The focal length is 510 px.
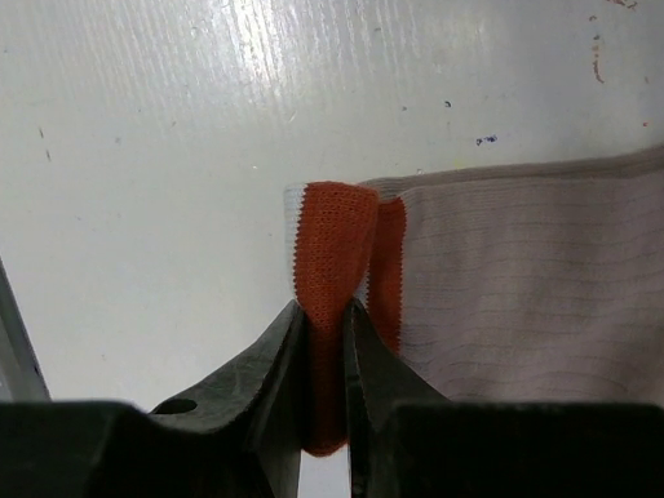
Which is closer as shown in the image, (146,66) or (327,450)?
(327,450)

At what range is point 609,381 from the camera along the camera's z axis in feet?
0.535

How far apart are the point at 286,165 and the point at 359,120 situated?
28 mm

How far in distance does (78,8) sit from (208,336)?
118 mm

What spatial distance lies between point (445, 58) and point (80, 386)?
0.179m

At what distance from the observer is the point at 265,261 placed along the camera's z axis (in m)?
0.175

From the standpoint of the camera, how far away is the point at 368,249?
14.0cm

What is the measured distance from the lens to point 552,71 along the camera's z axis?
0.148 m

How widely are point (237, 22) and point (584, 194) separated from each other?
0.395 feet

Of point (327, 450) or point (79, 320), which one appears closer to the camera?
point (327, 450)

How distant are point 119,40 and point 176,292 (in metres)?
0.087

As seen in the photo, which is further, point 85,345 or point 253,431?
point 85,345

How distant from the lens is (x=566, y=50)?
146 millimetres

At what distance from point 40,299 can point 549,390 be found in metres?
0.186

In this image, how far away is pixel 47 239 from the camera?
0.187m

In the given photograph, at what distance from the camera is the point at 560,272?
15.8 cm

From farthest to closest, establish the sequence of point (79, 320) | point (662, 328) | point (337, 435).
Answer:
1. point (79, 320)
2. point (662, 328)
3. point (337, 435)

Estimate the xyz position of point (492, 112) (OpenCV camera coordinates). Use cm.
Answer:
(4.9, -4.1, 15.3)

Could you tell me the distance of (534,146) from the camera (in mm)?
153

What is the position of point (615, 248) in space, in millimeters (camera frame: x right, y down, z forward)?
(88, 0, 155)

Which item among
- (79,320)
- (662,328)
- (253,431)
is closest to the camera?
(253,431)

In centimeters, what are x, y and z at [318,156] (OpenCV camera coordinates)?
(-0.4, -3.0, 16.4)

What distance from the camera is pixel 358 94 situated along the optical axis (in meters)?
0.158
